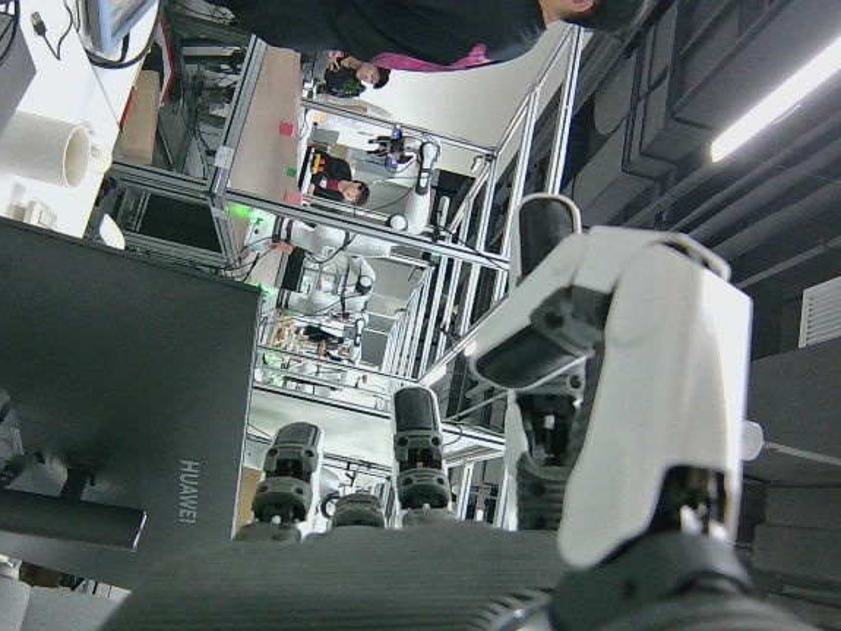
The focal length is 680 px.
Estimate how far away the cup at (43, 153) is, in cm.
86.1
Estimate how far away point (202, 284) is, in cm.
54.6
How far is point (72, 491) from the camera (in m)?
0.675
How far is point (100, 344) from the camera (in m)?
0.596
